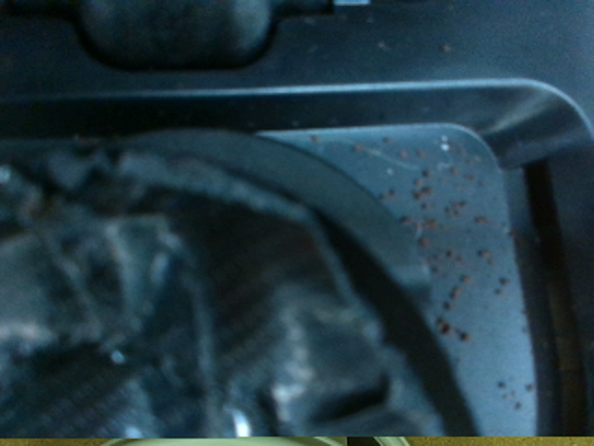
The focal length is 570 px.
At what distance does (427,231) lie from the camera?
0.077 metres

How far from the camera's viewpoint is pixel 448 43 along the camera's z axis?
0.073 meters

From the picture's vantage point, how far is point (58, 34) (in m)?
0.066

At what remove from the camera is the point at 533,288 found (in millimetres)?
77

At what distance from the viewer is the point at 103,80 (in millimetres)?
66

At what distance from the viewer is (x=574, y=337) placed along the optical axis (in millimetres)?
74

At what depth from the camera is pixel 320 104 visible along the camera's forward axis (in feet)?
0.237

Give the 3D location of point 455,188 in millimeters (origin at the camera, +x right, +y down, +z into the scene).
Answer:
(21, -5, 79)

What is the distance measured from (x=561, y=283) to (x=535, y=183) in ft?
0.046

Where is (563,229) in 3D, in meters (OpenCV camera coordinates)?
(0.034, 0.001, 0.076)

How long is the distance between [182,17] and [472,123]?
4.1 centimetres

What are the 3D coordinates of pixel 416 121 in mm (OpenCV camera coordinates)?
(15, -14, 79)

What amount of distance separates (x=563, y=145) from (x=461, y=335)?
1.12 inches

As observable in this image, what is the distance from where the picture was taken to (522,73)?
0.242 feet

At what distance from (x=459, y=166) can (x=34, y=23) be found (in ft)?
0.185

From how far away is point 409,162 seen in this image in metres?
0.079

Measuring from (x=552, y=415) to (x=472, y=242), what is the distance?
24mm
